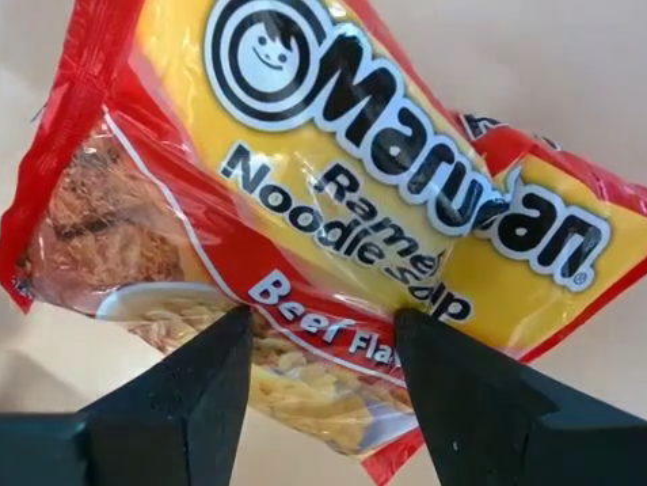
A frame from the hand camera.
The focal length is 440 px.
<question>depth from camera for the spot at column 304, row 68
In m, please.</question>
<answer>0.076 m</answer>
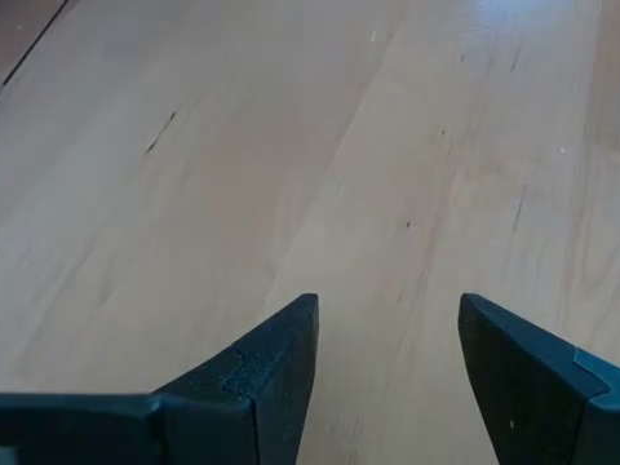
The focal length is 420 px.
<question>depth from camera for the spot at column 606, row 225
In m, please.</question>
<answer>0.152 m</answer>
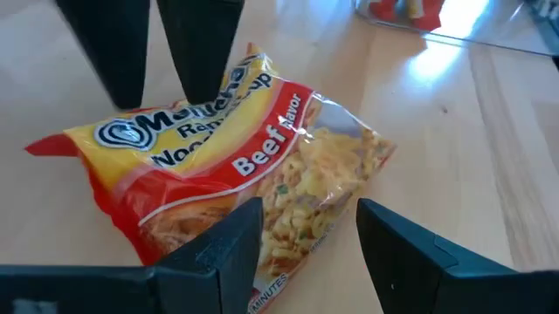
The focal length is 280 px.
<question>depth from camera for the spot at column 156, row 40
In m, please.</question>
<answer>0.208 m</answer>
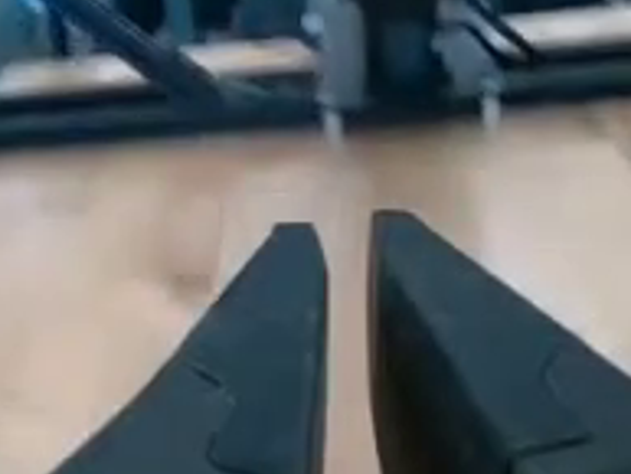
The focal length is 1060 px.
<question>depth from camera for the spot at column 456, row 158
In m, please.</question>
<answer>0.671 m</answer>
